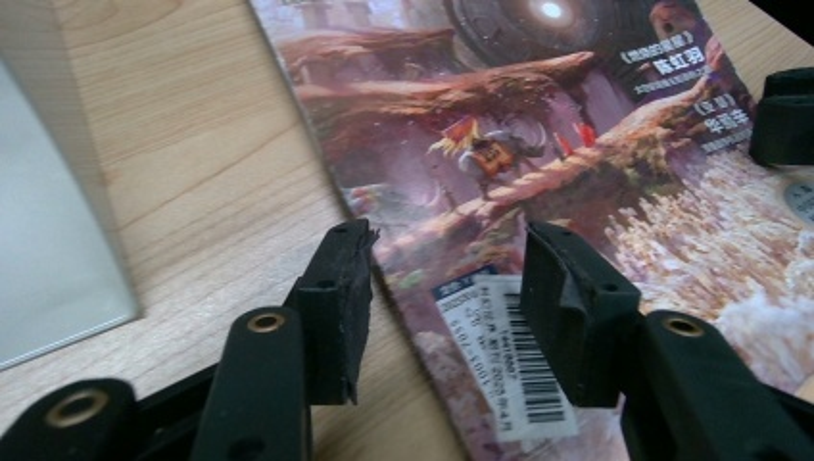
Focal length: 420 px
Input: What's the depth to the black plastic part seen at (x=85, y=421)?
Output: 59 millimetres.
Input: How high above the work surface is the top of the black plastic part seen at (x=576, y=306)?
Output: 38 millimetres.
